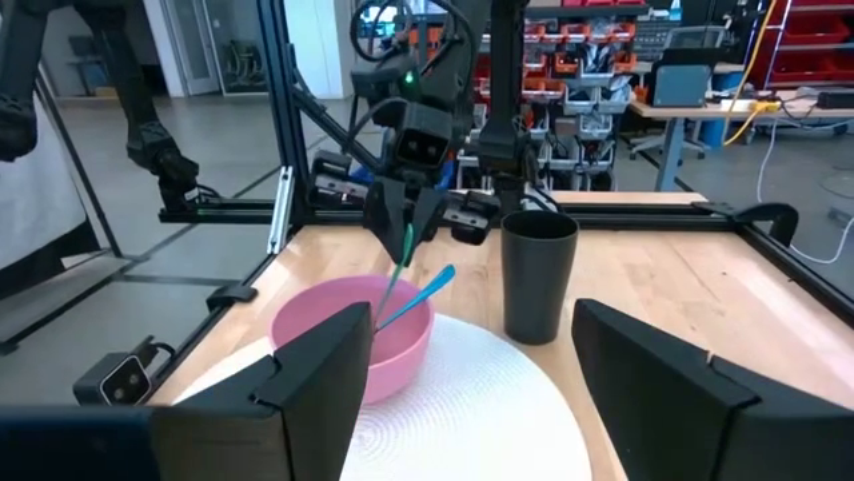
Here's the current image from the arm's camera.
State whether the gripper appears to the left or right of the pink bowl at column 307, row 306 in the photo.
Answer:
right
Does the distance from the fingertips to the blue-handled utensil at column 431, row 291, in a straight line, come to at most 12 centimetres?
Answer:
No.
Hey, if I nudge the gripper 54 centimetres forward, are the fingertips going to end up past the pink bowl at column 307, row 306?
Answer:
Yes.
